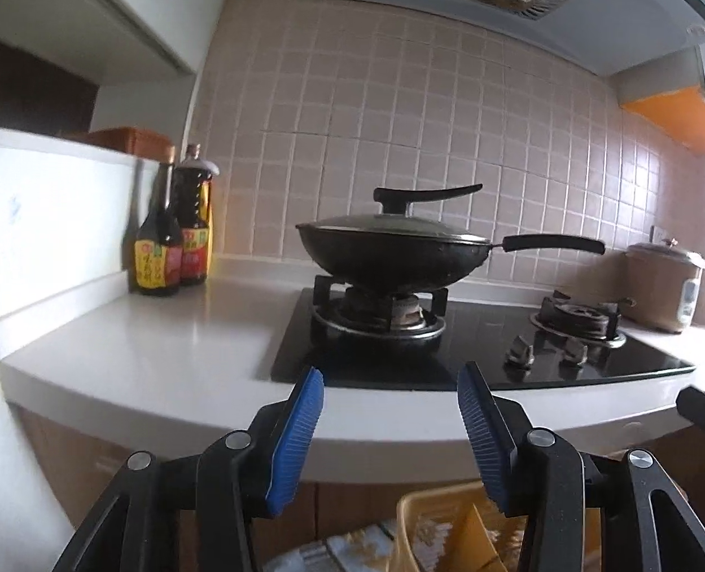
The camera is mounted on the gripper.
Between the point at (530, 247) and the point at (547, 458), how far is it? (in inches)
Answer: 19.6 in
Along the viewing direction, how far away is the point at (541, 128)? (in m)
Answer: 0.792 m
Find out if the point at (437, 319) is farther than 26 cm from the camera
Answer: Yes
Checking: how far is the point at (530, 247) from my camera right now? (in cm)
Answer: 49.3 cm
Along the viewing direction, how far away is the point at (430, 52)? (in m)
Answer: 0.738 m
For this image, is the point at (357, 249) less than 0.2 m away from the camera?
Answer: No
